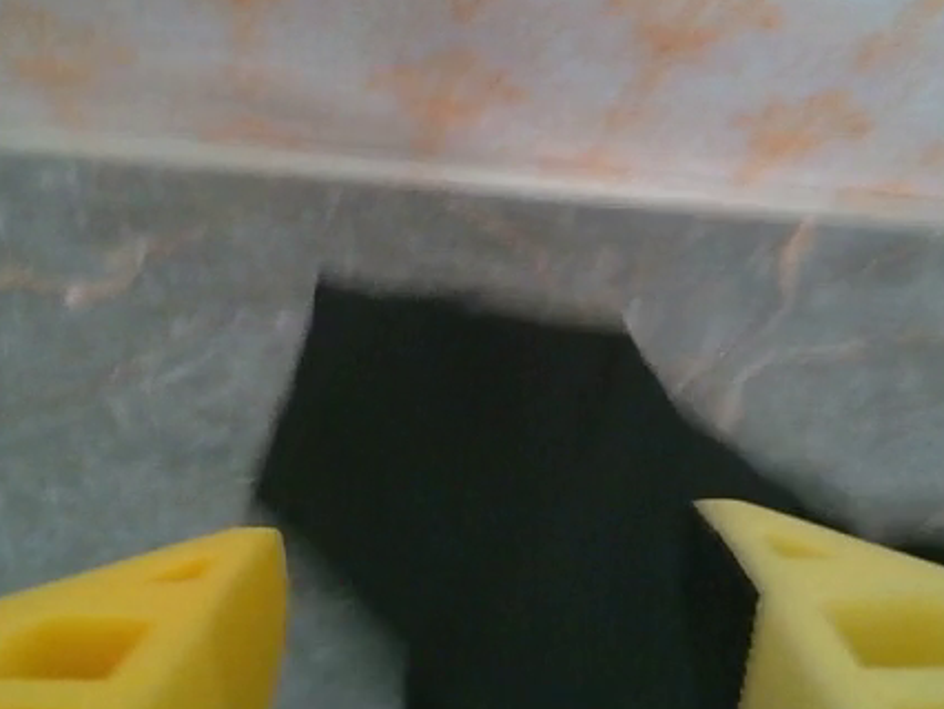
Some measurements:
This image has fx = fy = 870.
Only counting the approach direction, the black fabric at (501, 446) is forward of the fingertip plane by 17.4 cm.
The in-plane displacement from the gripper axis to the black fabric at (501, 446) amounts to 0.7 cm to the right and 13.2 cm down.
